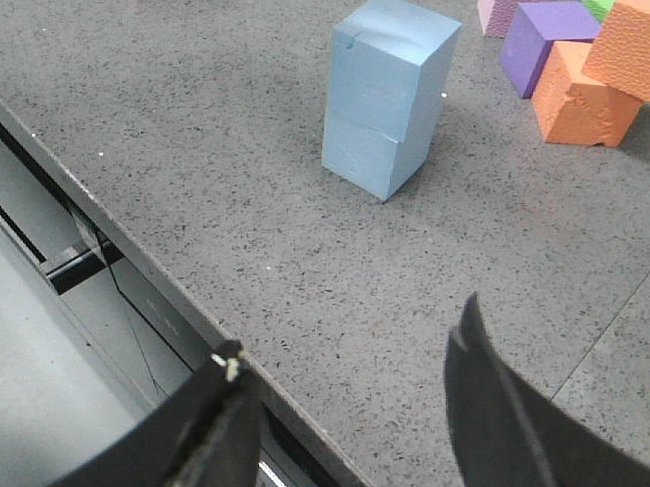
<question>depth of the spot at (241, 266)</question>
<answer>around 37.0 centimeters</answer>
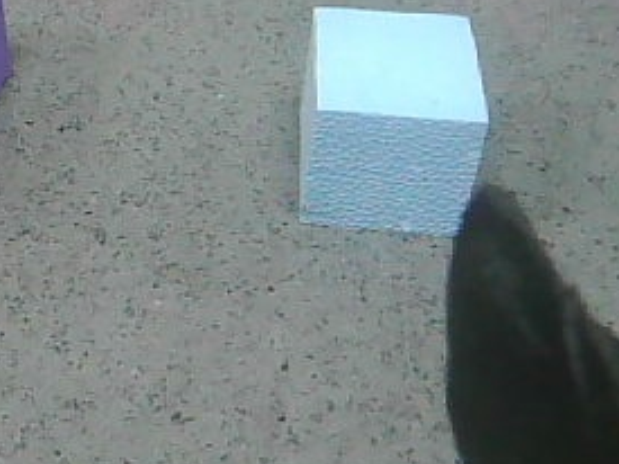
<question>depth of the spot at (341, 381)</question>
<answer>around 38.0 centimeters</answer>
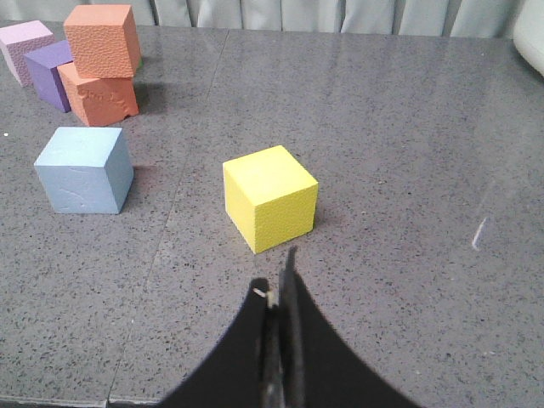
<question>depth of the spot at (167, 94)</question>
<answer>around 56.6 centimeters</answer>
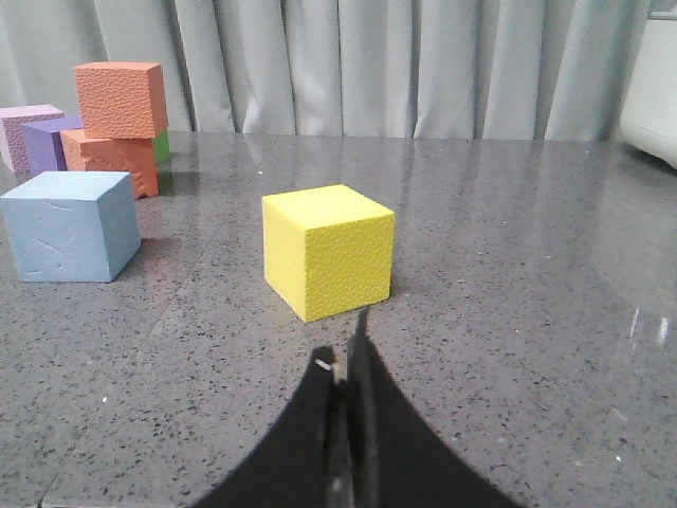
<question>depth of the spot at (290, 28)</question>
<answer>around 72.1 centimeters</answer>
